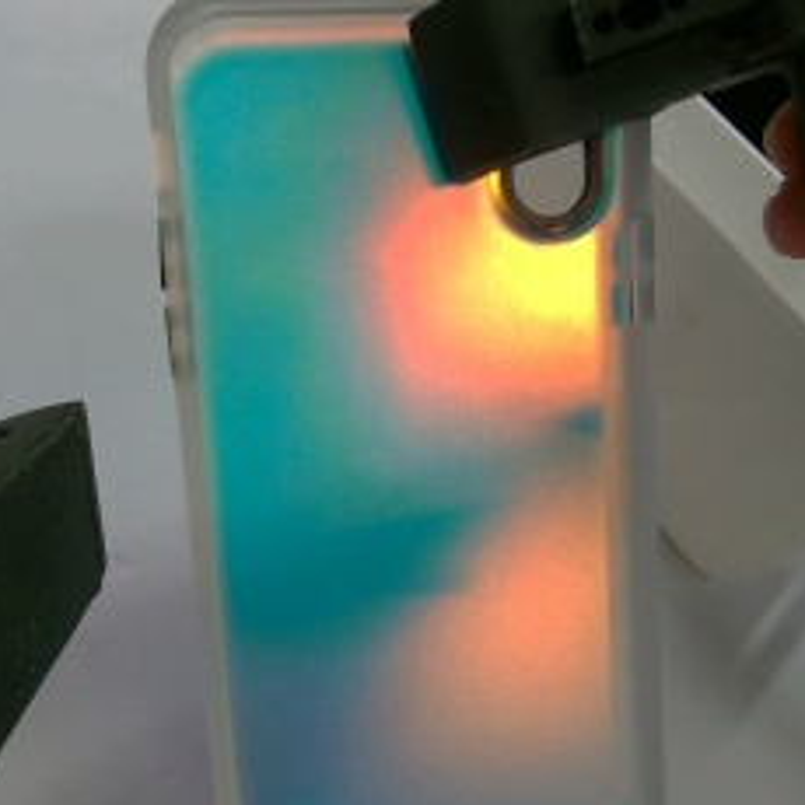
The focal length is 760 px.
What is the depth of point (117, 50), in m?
0.305
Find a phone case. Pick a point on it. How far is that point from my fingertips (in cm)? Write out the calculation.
Where the fingertips would meet: at (453, 463), depth ≈ 11.2 cm
Phone case: at (407, 344), depth ≈ 11.2 cm
Ahead = object depth - fingertip depth = 11.2 - 11.2 = 0.0 cm
Right of the fingertips ≈ -0.7 cm
Down from the fingertips ≈ -1.8 cm
Distance = √(ahead² + right² + down²) = √(0.0² + (-0.7)² + (-1.8)²) = 1.9 cm
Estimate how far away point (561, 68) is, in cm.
9.9
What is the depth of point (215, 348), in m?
0.108
